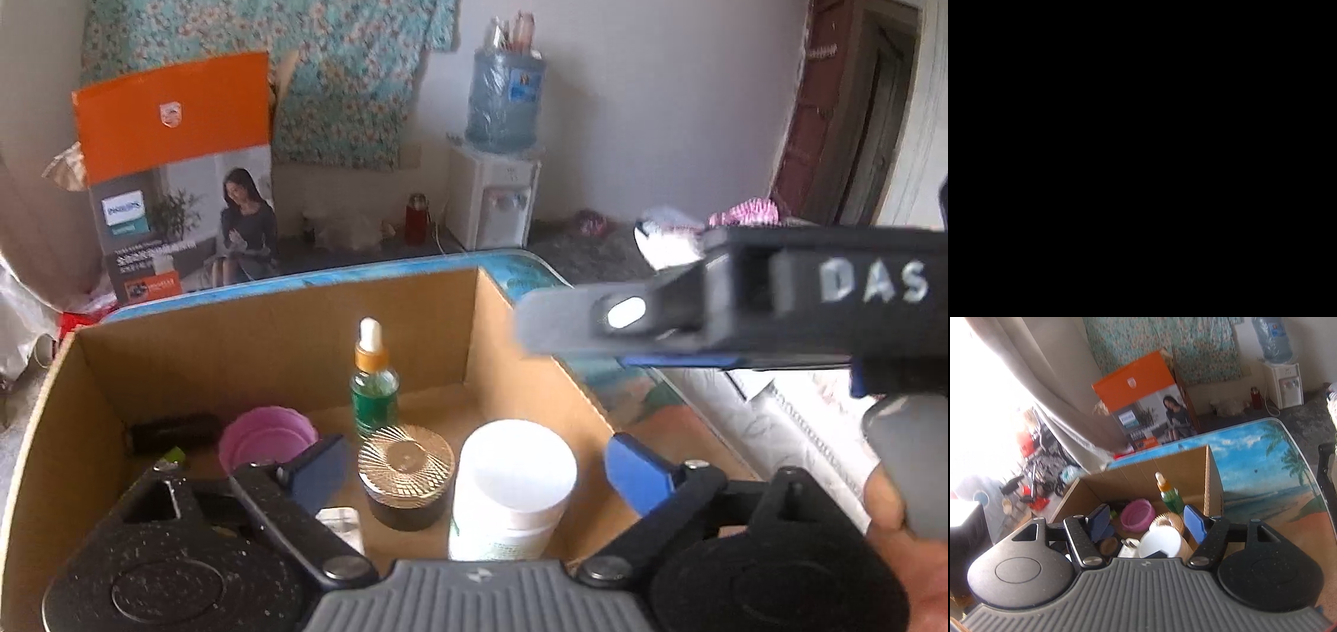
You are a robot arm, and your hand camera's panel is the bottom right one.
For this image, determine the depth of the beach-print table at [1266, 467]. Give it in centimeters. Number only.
32.1
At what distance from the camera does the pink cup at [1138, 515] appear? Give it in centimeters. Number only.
40.0
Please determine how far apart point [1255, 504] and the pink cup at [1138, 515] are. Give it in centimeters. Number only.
24.4
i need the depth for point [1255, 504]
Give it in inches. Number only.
11.0
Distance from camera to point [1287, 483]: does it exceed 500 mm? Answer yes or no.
no
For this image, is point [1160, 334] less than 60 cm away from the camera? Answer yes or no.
no
